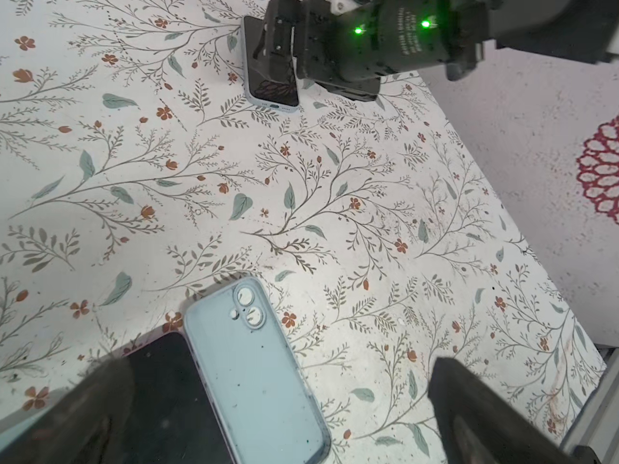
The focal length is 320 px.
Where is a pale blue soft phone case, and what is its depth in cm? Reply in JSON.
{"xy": [265, 405], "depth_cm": 26.6}
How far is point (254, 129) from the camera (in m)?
0.39
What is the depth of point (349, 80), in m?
0.30
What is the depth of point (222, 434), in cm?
24.3
